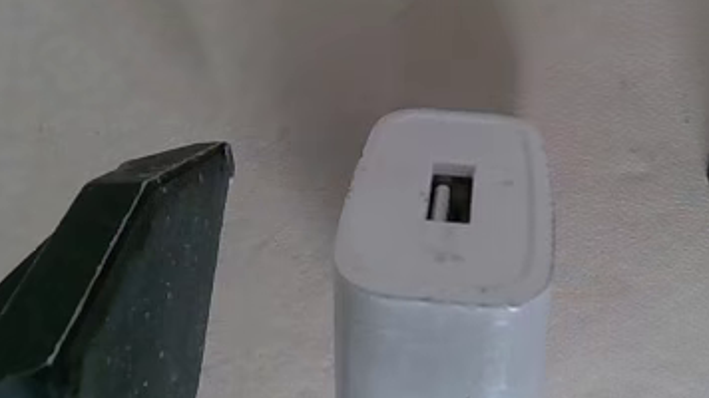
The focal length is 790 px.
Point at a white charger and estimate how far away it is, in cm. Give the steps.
Location: (443, 271)
Endpoints: (336, 315), (544, 334)
Size in pixels = sqrt((544 - 336)^2 + (334 - 315)^2) = 209 px
Actual size: about 2.1 cm
Distance from the camera = focal length * actual size / size in pixels = 790 * 2.1 / 209 = 7.9 cm
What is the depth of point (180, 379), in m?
0.083
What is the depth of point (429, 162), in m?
0.090
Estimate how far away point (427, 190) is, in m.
0.087
